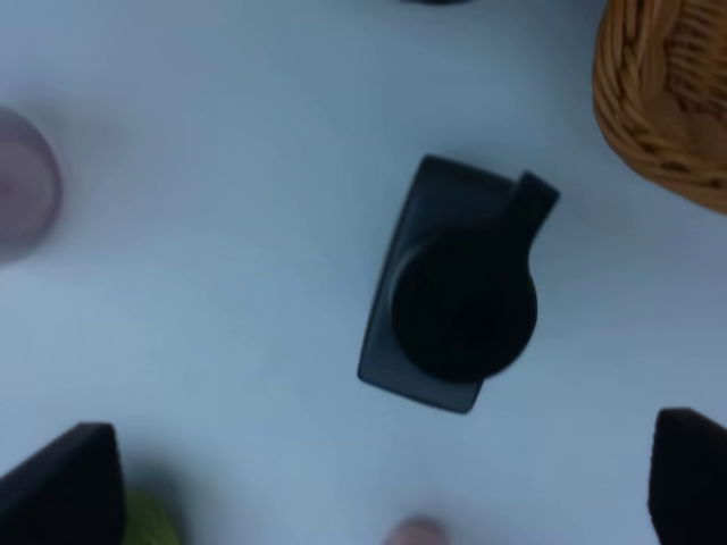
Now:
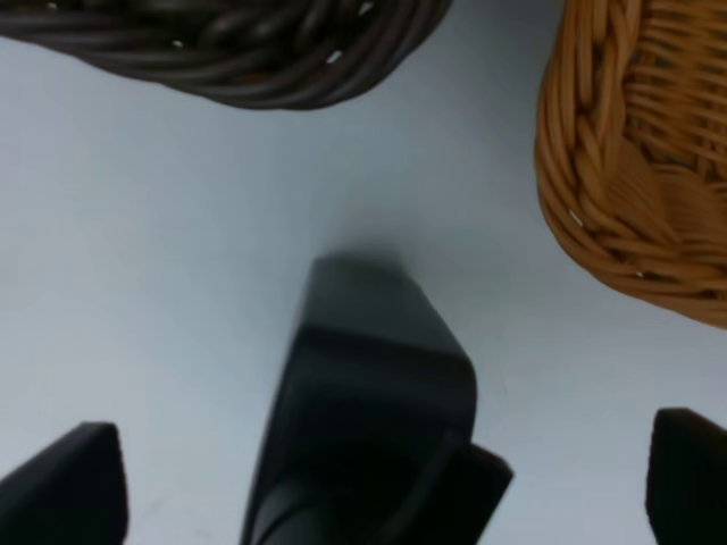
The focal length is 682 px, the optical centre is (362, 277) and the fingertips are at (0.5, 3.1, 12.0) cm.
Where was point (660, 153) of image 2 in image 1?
[692, 104]
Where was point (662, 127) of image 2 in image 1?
[695, 84]
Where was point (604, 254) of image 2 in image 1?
[637, 147]
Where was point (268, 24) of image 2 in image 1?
out of view
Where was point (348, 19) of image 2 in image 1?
out of view
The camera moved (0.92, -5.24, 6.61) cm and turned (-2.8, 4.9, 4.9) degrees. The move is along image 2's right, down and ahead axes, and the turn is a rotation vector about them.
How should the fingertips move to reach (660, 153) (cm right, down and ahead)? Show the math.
Same point in image 1: (692, 104)
Lens distortion: small
Without the rotation = (692, 104) rotated by (2.8, -4.9, -4.9) degrees = (610, 50)
Parallax in y = 50 − 153 = -103 px
Pixels from centre = 50 − 277 = -227 px
Depth = (focal length × move down − pixels from centre × move ahead) / parallax = (682 × (-5.24) − (-227) × 6.61) / (-103) = (-3573.68 − (-1500.47)) / (-103) = -2073.21 / (-103) = 20.1 cm
Right of the camera = (x − centre x) × depth / focal length = (660 − 362) × 20.1 / 682 = 8.8 cm
Down from the camera = (y − centre y) × depth / focal length = (153 − 277) × 20.1 / 682 = -3.7 cm
Offset = (right, down, depth) − fingertips = (8.8, -3.7, 20.1) − (0.5, 3.1, 12.0) = (8.3, -6.8, 8.1) cm
Would the fingertips close on that exact spot? no
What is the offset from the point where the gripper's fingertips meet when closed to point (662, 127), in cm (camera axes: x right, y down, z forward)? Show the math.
Same point in image 1: (695, 84)
Lens distortion: small
Without the rotation = (695, 84) rotated by (2.8, -4.9, -4.9) degrees = (612, 30)
Parallax in y = 30 − 127 = -97 px
Pixels from centre = 30 − 277 = -247 px
Depth = (focal length × move down − pixels from centre × move ahead) / parallax = (682 × (-5.24) − (-247) × 6.61) / (-97) = (-3573.68 − (-1632.67)) / (-97) = -1941.01 / (-97) = 20.0 cm
Right of the camera = (x − centre x) × depth / focal length = (662 − 362) × 20.0 / 682 = 8.8 cm
Down from the camera = (y − centre y) × depth / focal length = (127 − 277) × 20.0 / 682 = -4.4 cm
Offset = (right, down, depth) − fingertips = (8.8, -4.4, 20.0) − (0.5, 3.1, 12.0) = (8.3, -7.5, 8.0) cm
Would the fingertips close on that exact spot? no
